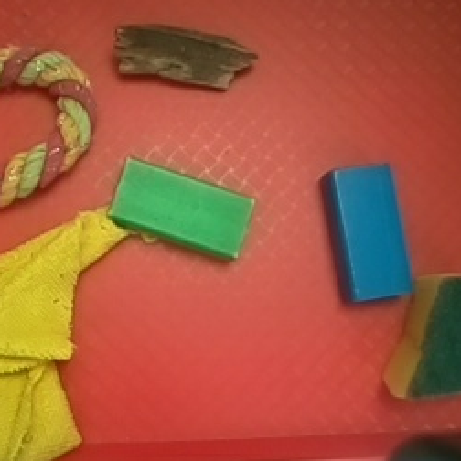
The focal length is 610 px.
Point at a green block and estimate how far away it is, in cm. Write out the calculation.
Position in the image: (180, 205)
Endpoints: (117, 189), (247, 231)
Span in pixels = √((247 - 117)² + (231 - 189)²) = 137 px
Physical span ≈ 5.8 cm
Depth = focal length × physical span / span in pixels = 610 × 5.8 / 137 = 25.8 cm
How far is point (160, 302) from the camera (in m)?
0.268
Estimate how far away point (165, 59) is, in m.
0.269
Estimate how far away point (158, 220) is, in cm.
25.7
